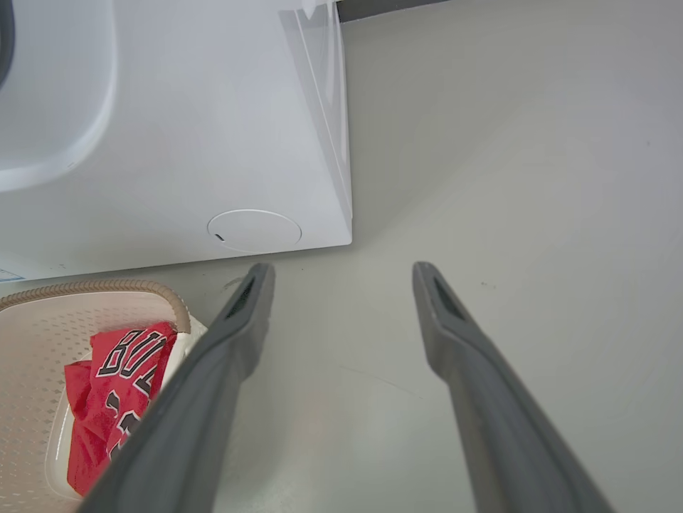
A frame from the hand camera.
Question: Do you think the spot at pixel (x=20, y=78) or the round cover located at (x=255, y=230) is closer to the camera?
Answer: spot at pixel (x=20, y=78)

Question: Do you think the spot at pixel (x=652, y=268) or the spot at pixel (x=252, y=39) is closer to the camera?
Answer: spot at pixel (x=252, y=39)

Question: Do you think the spot at pixel (x=184, y=91) or the spot at pixel (x=67, y=418) is closer to the camera?
Answer: spot at pixel (x=184, y=91)

Question: The spot at pixel (x=419, y=226) — depth? Use metres. Round it.
Answer: 0.50

